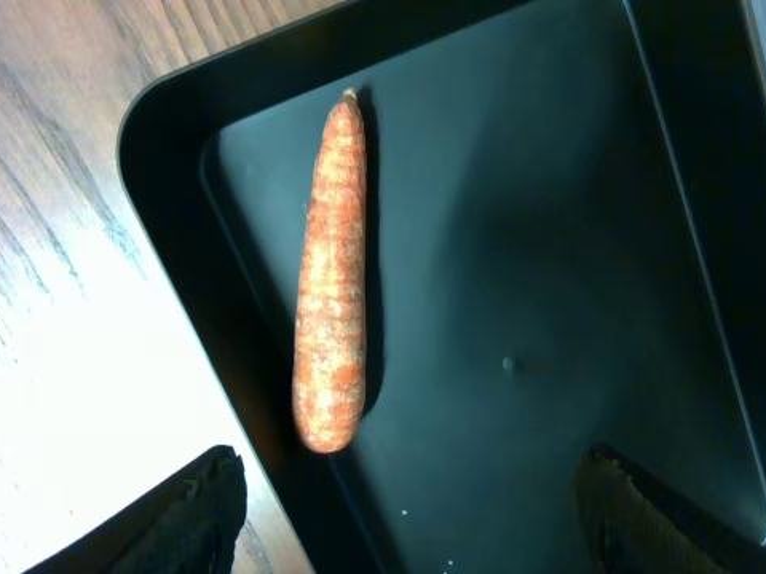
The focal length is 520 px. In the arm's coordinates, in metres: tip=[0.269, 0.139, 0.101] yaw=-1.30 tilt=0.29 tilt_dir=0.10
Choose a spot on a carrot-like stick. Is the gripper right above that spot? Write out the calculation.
Carrot-like stick: pixel (331, 281)
Spot straight below the gripper: (387, 326)
Gap right in the picture ≈ -0.020 m
Gap up in the picture ≈ 0.021 m
Picture right, in the arm's axes = (cos(yaw), sin(yaw)) = (cos(-1.30), sin(-1.30)) = (0.267, -0.964)
Picture up, in the arm's axes = (-sin(yaw), cos(yaw)) = (0.964, 0.267)
Move = gap right × picture right + gap up × picture up = -0.020 × (0.267, -0.964) + 0.021 × (0.964, 0.267) = (0.015, 0.025) m
Target = tip + move = (0.269, 0.139) + (0.015, 0.025) = (0.284, 0.164) m
Distance to move = √(0.015² + 0.025²) = 0.029 m
Lined up (within 0.02 m)? 0.029 ≥ 0.02, so no
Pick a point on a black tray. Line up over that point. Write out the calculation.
Black tray: pixel (548, 329)
Spot straight below the gripper: (387, 326)
Gap right in the picture ≈ 0.064 m
Gap up in the picture ≈ -0.001 m
Picture right, in the arm's axes = (cos(yaw), sin(yaw)) = (cos(-1.30), sin(-1.30)) = (0.267, -0.964)
Picture up, in the arm's axes = (-sin(yaw), cos(yaw)) = (0.964, 0.267)
Move = gap right × picture right + gap up × picture up = 0.064 × (0.267, -0.964) + (-0.001) × (0.964, 0.267) = (0.016, -0.062) m
Target = tip + move = (0.269, 0.139) + (0.016, -0.062) = (0.285, 0.077) m
Distance to move = √(0.016² + (-0.062)²) = 0.064 m
Already lined up (within 0.02 m)? 0.064 ≥ 0.02, so no
